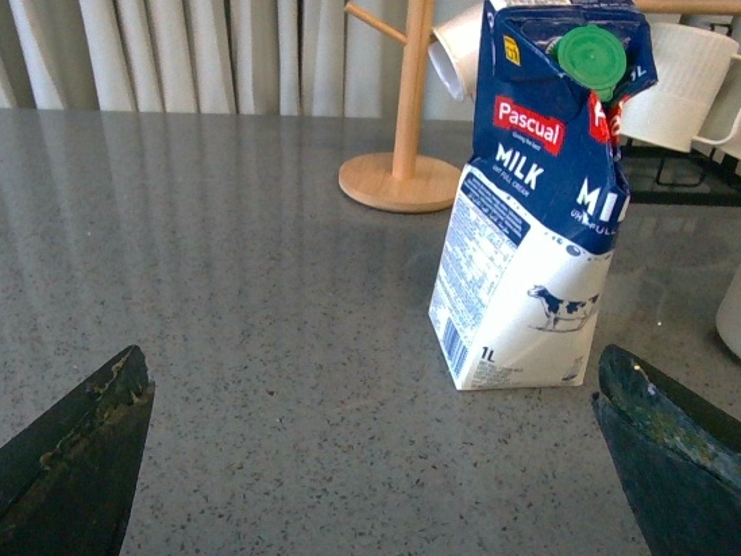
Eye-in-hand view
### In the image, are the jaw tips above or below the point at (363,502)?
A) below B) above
B

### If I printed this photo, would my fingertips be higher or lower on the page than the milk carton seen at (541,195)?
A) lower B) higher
A

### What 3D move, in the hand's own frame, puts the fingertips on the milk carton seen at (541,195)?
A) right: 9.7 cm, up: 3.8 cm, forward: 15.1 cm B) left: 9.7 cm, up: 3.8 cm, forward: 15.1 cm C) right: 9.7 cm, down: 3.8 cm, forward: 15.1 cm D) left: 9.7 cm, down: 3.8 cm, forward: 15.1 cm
C

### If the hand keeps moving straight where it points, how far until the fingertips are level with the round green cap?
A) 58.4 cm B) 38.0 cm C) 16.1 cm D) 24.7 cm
C

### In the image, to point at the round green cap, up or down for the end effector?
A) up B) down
A

